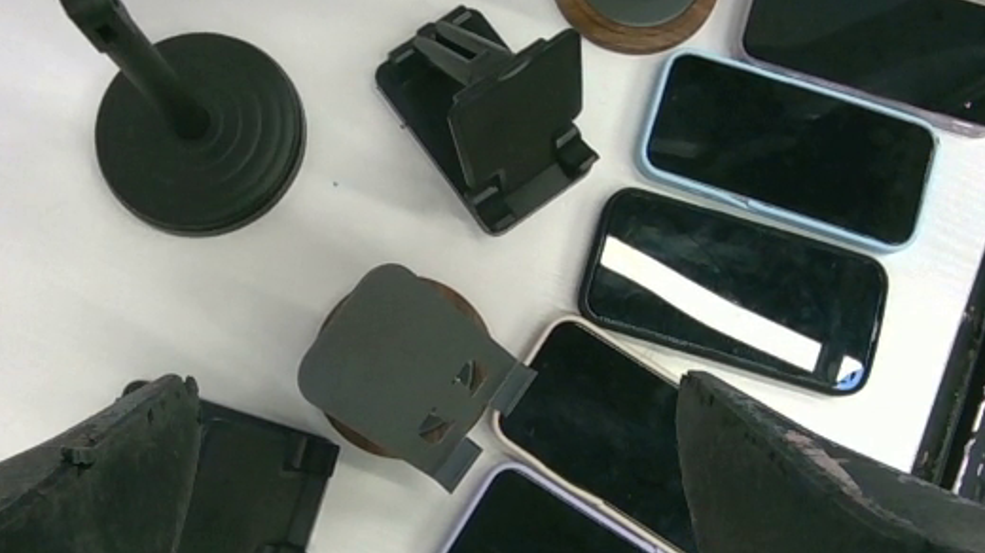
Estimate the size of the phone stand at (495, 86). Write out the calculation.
Physical span: about 10.6 cm
Edge pixels: (445, 18), (568, 184)
Span in pixels = sqrt((568 - 445)^2 + (184 - 18)^2) = 207 px
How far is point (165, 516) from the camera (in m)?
0.13
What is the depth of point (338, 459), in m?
0.41
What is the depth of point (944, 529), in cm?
7.7
